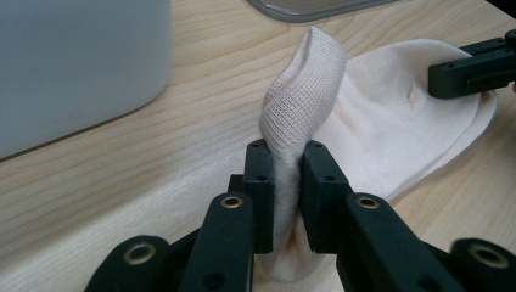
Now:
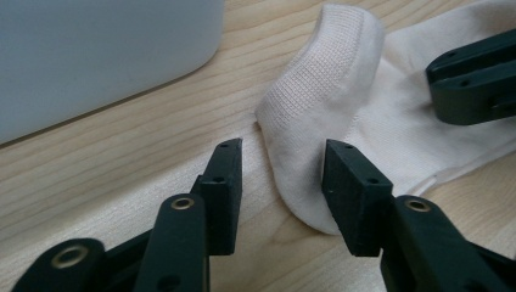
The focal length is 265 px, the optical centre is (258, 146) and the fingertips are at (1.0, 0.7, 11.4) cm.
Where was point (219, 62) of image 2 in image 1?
[167, 98]
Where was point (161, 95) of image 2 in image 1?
[105, 131]
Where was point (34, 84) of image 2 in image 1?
out of view
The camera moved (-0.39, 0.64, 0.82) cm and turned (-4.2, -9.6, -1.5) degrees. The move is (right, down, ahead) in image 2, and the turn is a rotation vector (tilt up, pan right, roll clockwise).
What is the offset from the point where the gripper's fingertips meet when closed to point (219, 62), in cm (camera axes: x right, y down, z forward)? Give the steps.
Same point in image 1: (167, 98)
Lens distortion: small
Corrected for the turn = (167, 98) rotated by (4.2, 9.6, 1.5) degrees = (215, 78)
Disparity in y = 78 - 62 = 16 px
Pixels from centre = 78 - 146 = -68 px
Depth = (focal length · move down - pixels from centre · move ahead) / disparity = (265 · 0.64 - (-68) · 0.82) / 16 = (169.6 - (-55.76)) / 16 = 225.36 / 16 = 14.1 cm
Right of the camera = (x - centre x) · depth / focal length = (219 - 258) · 14.1 / 265 = -2.1 cm
Down from the camera = (y - centre y) · depth / focal length = (62 - 146) · 14.1 / 265 = -4.5 cm
Offset = (right, down, depth) - fingertips = (-2.1, -4.5, 14.1) - (1.0, 0.7, 11.4) = (-3.1, -5.2, 2.7) cm
Would closing now pinch that exact spot? no
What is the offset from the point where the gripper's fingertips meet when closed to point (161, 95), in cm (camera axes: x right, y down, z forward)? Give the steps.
Same point in image 1: (105, 131)
Lens distortion: small
Corrected for the turn = (105, 131) rotated by (4.2, 9.6, 1.5) degrees = (159, 110)
Disparity in y = 110 - 95 = 15 px
Pixels from centre = 110 - 146 = -36 px
Depth = (focal length · move down - pixels from centre · move ahead) / disparity = (265 · 0.64 - (-36) · 0.82) / 15 = (169.6 - (-29.52)) / 15 = 199.12 / 15 = 13.3 cm
Right of the camera = (x - centre x) · depth / focal length = (161 - 258) · 13.3 / 265 = -4.9 cm
Down from the camera = (y - centre y) · depth / focal length = (95 - 146) · 13.3 / 265 = -2.6 cm
Offset = (right, down, depth) - fingertips = (-4.9, -2.6, 13.3) - (1.0, 0.7, 11.4) = (-5.9, -3.3, 1.9) cm
Would closing now pinch that exact spot? no
